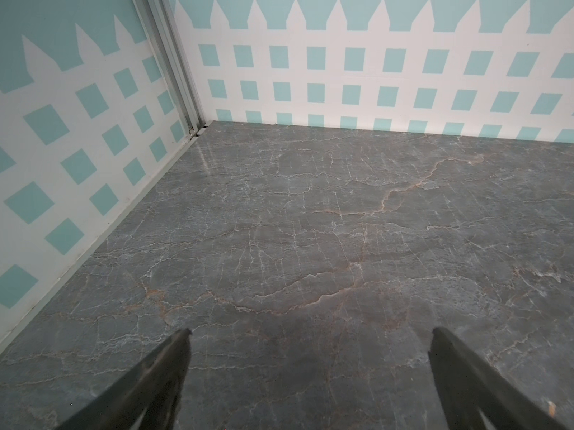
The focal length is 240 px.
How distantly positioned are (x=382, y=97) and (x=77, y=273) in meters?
0.448

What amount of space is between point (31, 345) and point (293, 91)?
41.7 centimetres

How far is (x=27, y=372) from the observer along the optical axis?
0.640 ft

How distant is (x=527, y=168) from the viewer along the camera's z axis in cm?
28.9

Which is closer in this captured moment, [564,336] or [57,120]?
[564,336]

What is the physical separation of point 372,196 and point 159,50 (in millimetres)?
400

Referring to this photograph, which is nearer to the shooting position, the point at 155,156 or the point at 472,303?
the point at 472,303

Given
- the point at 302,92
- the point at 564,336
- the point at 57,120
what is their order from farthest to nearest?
the point at 302,92
the point at 57,120
the point at 564,336

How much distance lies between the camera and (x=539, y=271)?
7.74 inches

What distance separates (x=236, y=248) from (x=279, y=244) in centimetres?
4.3

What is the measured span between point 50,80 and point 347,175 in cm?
34.4

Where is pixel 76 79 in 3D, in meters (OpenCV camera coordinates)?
(-0.243, -0.148, 0.303)

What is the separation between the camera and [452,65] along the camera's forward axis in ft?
1.088

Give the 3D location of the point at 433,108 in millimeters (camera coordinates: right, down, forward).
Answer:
(244, -167, 374)

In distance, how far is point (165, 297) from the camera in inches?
8.74

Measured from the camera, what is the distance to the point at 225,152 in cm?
37.7

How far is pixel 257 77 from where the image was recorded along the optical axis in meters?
0.418

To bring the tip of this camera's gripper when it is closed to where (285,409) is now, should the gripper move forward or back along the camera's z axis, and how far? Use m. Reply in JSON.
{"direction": "forward", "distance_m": 0.062}

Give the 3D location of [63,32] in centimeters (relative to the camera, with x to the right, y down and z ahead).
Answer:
(-24.3, -18.8, 28.4)

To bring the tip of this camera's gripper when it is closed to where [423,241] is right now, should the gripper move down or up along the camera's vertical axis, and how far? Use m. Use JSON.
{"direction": "up", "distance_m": 0.023}

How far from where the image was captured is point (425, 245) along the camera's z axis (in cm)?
22.8

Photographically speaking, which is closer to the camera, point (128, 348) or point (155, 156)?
point (128, 348)

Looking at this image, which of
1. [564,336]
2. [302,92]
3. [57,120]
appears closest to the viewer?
[564,336]

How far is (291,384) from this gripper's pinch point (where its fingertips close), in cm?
9.3

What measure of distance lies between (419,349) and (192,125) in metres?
0.495

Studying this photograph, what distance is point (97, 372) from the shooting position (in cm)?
18.8

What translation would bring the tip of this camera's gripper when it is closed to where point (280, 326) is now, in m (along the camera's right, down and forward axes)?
(-0.014, 0.034, 0.098)
